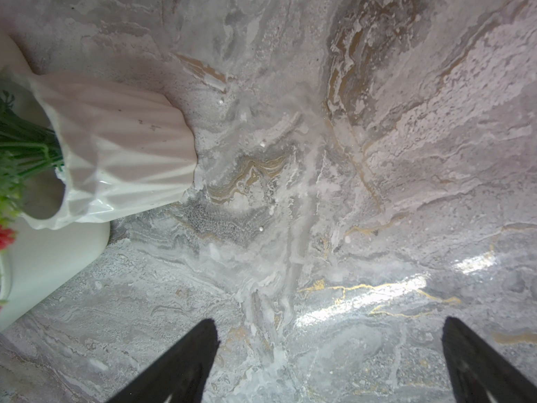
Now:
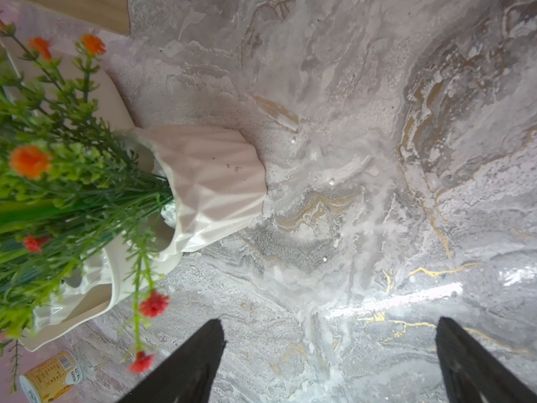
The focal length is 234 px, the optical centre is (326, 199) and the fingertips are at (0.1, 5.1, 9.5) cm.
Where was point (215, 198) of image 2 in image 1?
[120, 153]
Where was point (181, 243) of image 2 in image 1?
[76, 203]
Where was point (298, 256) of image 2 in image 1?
[233, 230]
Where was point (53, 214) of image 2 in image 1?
out of view
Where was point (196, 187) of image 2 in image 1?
[94, 138]
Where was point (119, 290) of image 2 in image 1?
[11, 283]
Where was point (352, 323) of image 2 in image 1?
[293, 296]
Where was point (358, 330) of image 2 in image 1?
[298, 303]
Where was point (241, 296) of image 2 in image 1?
[176, 282]
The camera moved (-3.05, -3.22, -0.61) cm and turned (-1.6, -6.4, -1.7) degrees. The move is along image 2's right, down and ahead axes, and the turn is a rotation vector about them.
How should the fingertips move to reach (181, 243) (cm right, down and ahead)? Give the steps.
Same point in image 1: (76, 203)
Lens distortion: small
Corrected for the turn = (76, 203) rotated by (1.6, 6.4, 1.7) degrees = (126, 190)
Parallax in x = 126 − 181 = -55 px
Pixels from centre = 126 − 326 = -200 px
Depth = (focal length × move right − pixels from centre × move ahead) ÷ parallax = (234 × (-3.05) − (-200) × (-0.61)) ÷ (-55) = (-713.7 − 122) ÷ (-55) = -835.7 ÷ (-55) = 15.2 cm
Right of the camera ≈ -9.4 cm
Down from the camera ≈ 2.6 cm
From the fingertips = (right, down, depth) − fingertips = (-9.4, 2.6, 15.2) − (0.1, 5.1, 9.5) = (-9.5, -2.5, 5.7) cm
Between the fingers? no
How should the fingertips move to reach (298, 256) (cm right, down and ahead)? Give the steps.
Same point in image 1: (233, 230)
Lens distortion: small
Corrected for the turn = (233, 230) rotated by (1.6, 6.4, 1.7) degrees = (262, 220)
Parallax in x = 262 − 298 = -36 px
Pixels from centre = 262 − 326 = -64 px
Depth = (focal length × move right − pixels from centre × move ahead) ÷ parallax = (234 × (-3.05) − (-64) × (-0.61)) ÷ (-36) = (-713.7 − 39.04) ÷ (-36) = -752.74 ÷ (-36) = 20.9 cm
Right of the camera ≈ -2.5 cm
Down from the camera ≈ 4.8 cm
From the fingertips = (right, down, depth) − fingertips = (-2.5, 4.8, 20.9) − (0.1, 5.1, 9.5) = (-2.6, -0.3, 11.4) cm
Between the fingers? no
